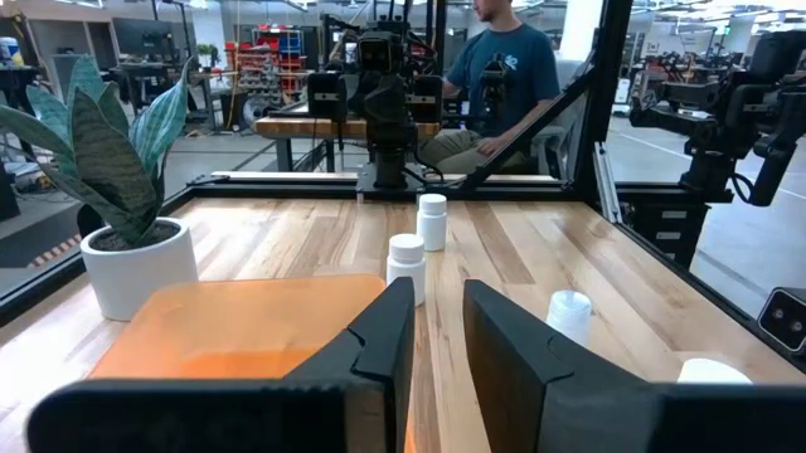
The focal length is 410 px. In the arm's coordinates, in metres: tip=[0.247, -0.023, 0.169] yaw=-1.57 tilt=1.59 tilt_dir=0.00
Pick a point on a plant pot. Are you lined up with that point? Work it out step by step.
Plant pot: at (130, 272)
Where the gripper would land if lowered straight down: below the image
Offset right in the image ≈ -0.270 m
Offset up in the image ≈ 0.246 m
Image right, in the arm's axes = (cos(yaw), sin(yaw)) = (cos(-1.57), sin(-1.57)) = (0.001, -1.000)
Image up, in the arm's axes = (-sin(yaw), cos(yaw)) = (1.000, 0.001)
Move = offset right * image right + offset up * image up = -0.270 * (0.001, -1.000) + 0.246 * (1.000, 0.001) = (0.246, 0.270) m
New position = tip + move = (0.247, -0.023) + (0.246, 0.270) = (0.493, 0.247) m
Length of the move = sqrt(0.246^2 + 0.270^2) = 0.365 m
Lined up (within 0.02 m)? 0.365 >= 0.02, so no
